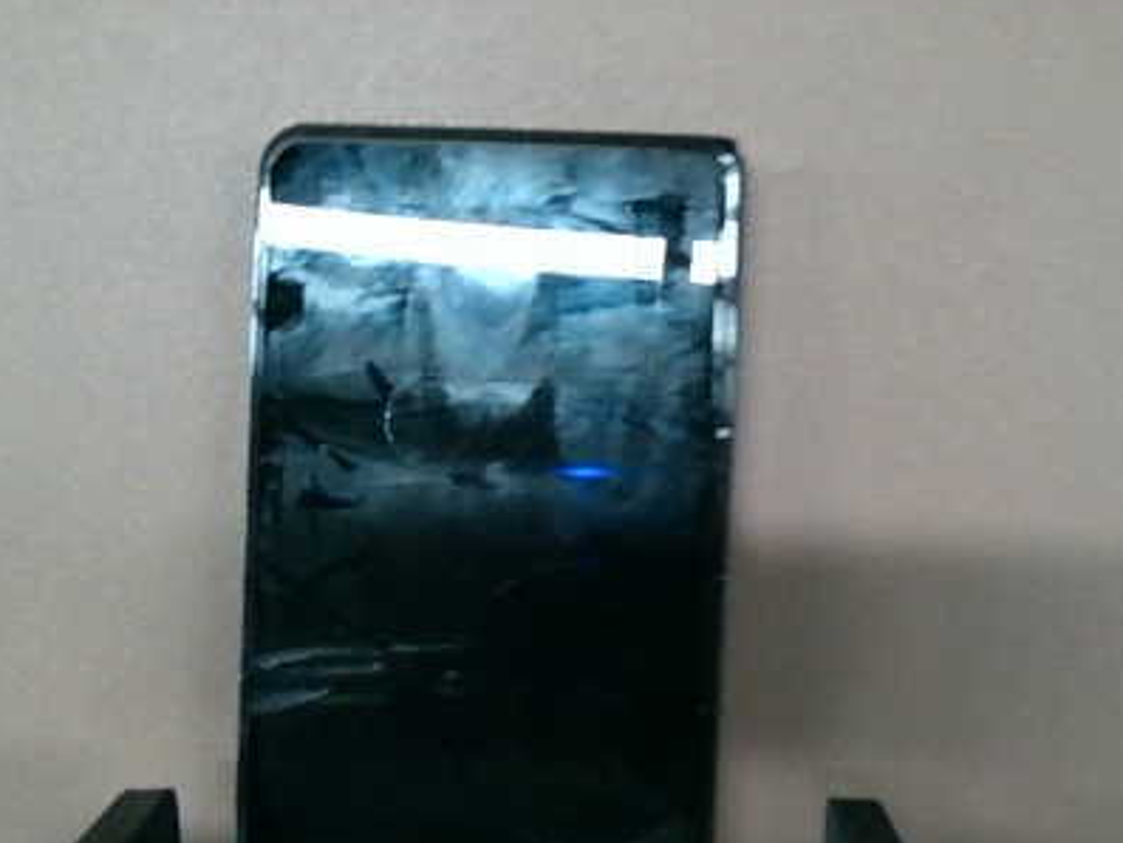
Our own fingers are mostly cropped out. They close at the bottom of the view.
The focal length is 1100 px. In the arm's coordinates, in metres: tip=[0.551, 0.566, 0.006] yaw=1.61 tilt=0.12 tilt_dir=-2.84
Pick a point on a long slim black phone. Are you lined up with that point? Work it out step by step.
Long slim black phone: pixel (493, 335)
Where the gripper would land: (512, 824)
Offset right in the image ≈ -0.001 m
Offset up in the image ≈ 0.073 m
Image right, in the arm's axes = (cos(yaw), sin(yaw)) = (cos(1.61), sin(1.61)) = (-0.039, 0.999)
Image up, in the arm's axes = (-sin(yaw), cos(yaw)) = (-0.999, -0.039)
Move = offset right × image right + offset up × image up = -0.001 × (-0.039, 0.999) + 0.073 × (-0.999, -0.039) = (-0.073, -0.004) m
New position = tip + move = (0.551, 0.566) + (-0.073, -0.004) = (0.478, 0.562) m
Length of the move = √((-0.073)² + (-0.004)²) = 0.073 m
Lined up (within 0.02 m)? 0.073 ≥ 0.02, so no
